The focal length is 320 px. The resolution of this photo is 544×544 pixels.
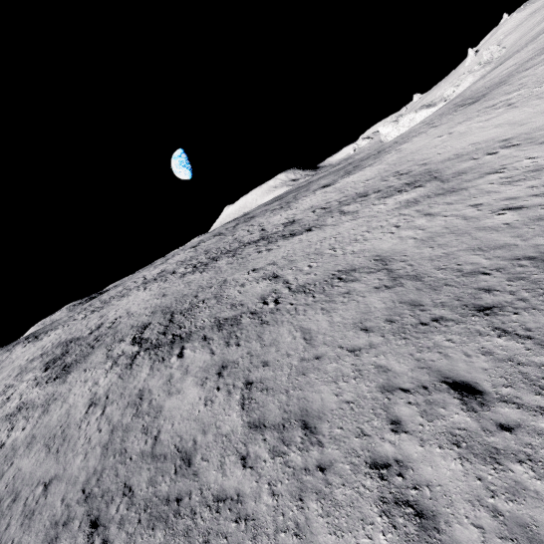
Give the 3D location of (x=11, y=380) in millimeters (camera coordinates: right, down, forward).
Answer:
(-27329, 11486, 34539)

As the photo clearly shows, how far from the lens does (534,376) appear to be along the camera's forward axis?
6993 millimetres

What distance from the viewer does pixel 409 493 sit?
6070mm

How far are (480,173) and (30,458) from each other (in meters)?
27.2

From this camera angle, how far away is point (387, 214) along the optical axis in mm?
20609

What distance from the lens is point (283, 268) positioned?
2133 cm

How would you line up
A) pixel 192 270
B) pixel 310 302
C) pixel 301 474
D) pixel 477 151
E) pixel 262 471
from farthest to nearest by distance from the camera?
1. pixel 192 270
2. pixel 477 151
3. pixel 310 302
4. pixel 262 471
5. pixel 301 474

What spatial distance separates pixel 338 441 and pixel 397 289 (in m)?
6.89

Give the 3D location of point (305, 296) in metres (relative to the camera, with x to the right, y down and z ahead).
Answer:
(1.71, 1.27, 15.97)

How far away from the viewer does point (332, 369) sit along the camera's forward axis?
33.9 ft

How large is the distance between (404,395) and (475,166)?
58.8 ft

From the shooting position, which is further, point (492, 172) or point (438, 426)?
point (492, 172)

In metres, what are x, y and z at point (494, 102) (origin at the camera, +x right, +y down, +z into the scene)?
(21.35, -16.17, 30.19)

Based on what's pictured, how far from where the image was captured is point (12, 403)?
23.6m

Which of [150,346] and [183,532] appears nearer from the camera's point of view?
[183,532]

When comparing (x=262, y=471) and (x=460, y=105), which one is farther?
(x=460, y=105)

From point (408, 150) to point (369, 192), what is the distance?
10993mm

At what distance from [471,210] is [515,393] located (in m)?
11.1

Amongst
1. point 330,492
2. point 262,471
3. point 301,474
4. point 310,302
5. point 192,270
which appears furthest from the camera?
point 192,270

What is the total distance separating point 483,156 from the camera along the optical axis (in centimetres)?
2050

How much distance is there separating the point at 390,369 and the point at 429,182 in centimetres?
1708

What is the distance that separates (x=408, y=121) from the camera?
69.8m

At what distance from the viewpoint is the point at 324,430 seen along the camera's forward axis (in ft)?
27.3
